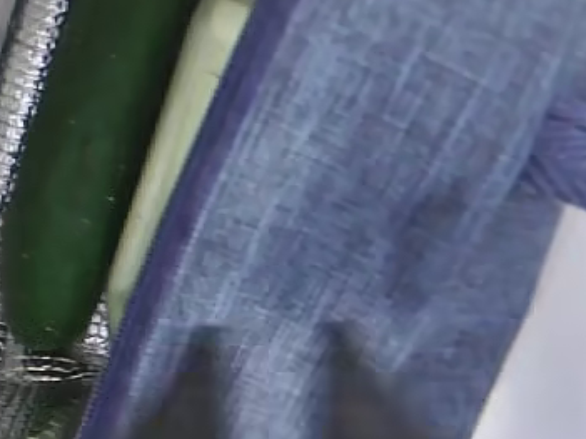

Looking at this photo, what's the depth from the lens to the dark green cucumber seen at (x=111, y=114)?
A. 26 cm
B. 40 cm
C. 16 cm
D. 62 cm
A
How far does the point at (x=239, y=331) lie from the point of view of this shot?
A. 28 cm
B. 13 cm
B
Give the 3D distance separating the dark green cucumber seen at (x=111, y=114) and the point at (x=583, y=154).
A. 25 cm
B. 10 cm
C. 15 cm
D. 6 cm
C
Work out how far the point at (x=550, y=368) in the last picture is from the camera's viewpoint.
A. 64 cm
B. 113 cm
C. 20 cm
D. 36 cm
C
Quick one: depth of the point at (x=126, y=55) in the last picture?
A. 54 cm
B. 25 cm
B
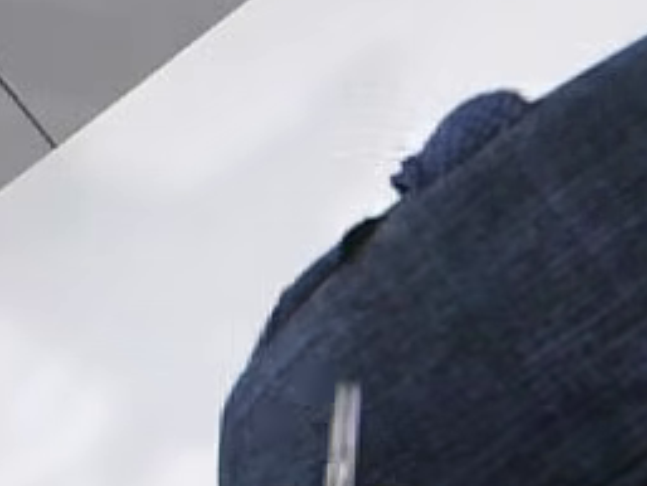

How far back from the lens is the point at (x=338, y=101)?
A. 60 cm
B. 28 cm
A
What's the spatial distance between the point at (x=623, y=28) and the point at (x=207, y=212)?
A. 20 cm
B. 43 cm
A
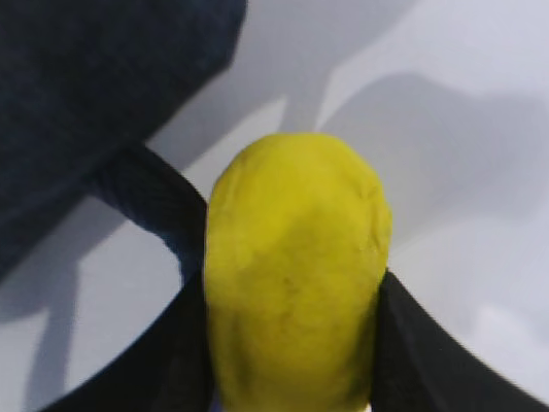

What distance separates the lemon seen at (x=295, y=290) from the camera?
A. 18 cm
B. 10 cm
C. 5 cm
B
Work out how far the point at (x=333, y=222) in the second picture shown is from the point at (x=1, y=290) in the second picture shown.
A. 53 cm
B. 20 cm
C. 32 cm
B
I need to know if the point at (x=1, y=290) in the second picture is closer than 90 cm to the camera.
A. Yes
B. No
A
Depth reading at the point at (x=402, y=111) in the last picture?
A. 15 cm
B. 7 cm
A
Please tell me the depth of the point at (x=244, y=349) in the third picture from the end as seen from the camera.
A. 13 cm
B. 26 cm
A
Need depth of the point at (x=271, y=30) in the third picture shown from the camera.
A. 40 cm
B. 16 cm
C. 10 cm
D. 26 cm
B
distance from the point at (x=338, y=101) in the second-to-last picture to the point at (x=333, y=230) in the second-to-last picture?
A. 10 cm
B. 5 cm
A
